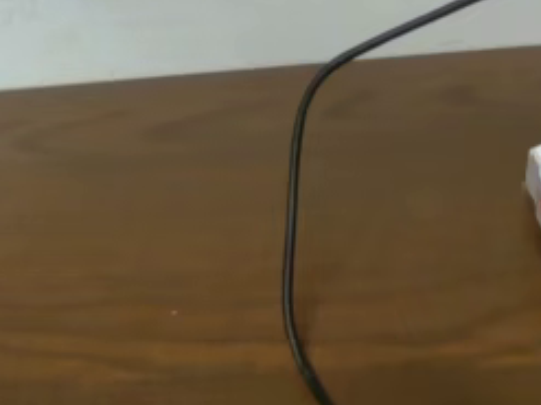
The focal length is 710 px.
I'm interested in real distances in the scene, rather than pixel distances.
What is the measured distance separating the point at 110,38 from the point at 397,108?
0.842 ft

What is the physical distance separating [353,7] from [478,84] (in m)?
0.123

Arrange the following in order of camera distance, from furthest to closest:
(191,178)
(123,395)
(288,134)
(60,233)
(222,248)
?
(288,134), (191,178), (60,233), (222,248), (123,395)

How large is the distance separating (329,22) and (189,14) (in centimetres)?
11.9

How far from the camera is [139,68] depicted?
62.6cm

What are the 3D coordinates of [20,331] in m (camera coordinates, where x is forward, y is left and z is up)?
(0.373, 0.132, -0.068)

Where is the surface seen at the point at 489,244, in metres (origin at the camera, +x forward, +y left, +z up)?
(0.391, -0.118, -0.022)

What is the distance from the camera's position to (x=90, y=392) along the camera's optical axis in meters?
0.332

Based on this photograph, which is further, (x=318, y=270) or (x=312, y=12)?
(x=312, y=12)

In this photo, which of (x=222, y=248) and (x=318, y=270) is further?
(x=222, y=248)

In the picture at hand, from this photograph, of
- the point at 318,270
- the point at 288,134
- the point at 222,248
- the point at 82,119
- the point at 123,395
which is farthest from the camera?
the point at 82,119

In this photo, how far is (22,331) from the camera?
373 mm

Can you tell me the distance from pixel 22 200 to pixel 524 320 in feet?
1.071

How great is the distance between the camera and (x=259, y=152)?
501mm

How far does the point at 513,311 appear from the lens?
1.141ft

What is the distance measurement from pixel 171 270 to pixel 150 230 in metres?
0.043

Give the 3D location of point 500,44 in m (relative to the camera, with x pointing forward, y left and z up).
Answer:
(0.608, -0.196, 0.135)

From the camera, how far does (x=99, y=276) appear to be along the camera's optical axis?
40.3 centimetres

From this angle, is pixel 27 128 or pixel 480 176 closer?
pixel 480 176

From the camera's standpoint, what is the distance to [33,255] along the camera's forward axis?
429mm

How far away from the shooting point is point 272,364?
0.336 metres

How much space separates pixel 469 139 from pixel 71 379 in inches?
11.84

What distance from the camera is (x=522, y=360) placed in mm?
323
